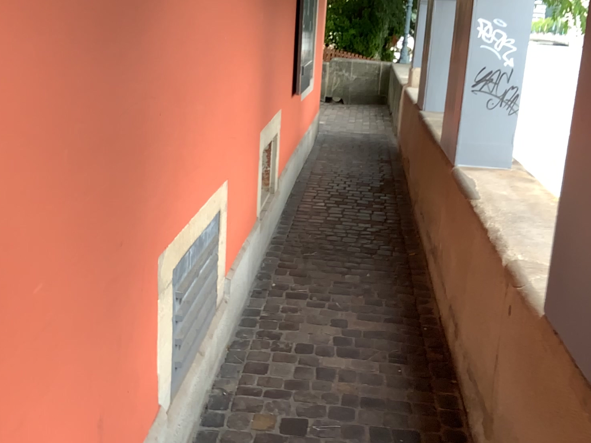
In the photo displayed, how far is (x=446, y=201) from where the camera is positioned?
125 inches

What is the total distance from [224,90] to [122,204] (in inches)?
43.0

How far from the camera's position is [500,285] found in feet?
6.52

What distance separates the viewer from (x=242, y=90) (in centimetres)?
283

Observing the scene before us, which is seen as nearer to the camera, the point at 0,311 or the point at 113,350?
the point at 0,311

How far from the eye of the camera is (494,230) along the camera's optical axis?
230cm

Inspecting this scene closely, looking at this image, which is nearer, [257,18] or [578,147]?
[578,147]

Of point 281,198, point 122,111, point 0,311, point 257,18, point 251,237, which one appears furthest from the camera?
point 281,198

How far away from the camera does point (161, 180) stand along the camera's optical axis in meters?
1.70

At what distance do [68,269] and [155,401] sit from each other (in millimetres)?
759

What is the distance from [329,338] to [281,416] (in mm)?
639

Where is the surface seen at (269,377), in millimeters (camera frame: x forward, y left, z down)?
(2603, 104, 630)

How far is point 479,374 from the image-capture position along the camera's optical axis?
7.24ft

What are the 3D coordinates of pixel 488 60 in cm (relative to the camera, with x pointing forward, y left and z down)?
(310, -95, -80)

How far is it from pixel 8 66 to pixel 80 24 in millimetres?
251

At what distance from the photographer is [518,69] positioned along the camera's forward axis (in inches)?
122

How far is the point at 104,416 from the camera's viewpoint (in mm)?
1423

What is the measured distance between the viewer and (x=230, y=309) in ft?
9.96

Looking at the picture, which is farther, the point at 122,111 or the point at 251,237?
the point at 251,237

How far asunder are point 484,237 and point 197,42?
121 cm

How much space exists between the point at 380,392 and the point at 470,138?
4.58 feet

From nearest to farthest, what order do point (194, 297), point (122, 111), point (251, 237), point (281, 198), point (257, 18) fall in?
point (122, 111)
point (194, 297)
point (257, 18)
point (251, 237)
point (281, 198)

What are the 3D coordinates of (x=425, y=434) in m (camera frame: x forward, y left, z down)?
(2.32, -0.47, 0.77)
